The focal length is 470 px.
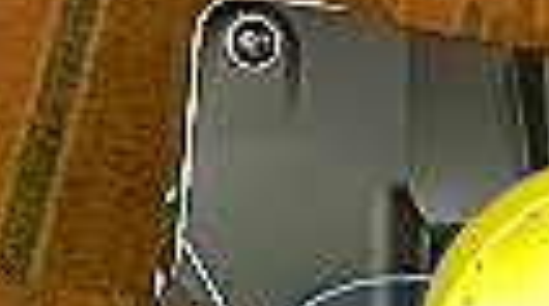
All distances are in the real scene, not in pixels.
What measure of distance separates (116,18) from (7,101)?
186mm

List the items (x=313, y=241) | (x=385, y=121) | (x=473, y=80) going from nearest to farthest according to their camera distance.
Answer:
1. (x=313, y=241)
2. (x=385, y=121)
3. (x=473, y=80)

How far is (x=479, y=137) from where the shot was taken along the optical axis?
550 millimetres

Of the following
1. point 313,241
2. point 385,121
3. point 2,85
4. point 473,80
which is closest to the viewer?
point 313,241

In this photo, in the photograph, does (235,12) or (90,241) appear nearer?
(235,12)

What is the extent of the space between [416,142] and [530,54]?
22.4 centimetres

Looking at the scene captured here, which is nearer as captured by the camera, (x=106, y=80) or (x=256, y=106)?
(x=256, y=106)

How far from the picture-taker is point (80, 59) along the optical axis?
717mm

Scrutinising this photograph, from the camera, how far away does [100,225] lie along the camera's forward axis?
715 mm

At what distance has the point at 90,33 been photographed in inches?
28.34

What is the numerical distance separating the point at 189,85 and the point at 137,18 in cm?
33.1

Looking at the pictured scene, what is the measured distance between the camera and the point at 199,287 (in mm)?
411

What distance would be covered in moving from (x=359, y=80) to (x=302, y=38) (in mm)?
71

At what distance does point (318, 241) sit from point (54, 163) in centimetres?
44.8

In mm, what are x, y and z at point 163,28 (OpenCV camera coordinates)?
(-164, -187, 737)

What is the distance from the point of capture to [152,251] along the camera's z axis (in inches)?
28.48

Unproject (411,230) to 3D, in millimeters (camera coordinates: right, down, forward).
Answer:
(133, 76, 443)

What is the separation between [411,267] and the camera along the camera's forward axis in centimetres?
43.4

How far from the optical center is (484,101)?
570 mm

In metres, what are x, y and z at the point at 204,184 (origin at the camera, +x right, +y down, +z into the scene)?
(-0.061, 0.028, 0.431)

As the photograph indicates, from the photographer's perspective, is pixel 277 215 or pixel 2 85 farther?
pixel 2 85

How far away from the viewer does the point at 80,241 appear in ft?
2.331

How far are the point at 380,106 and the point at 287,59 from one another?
10.5 centimetres
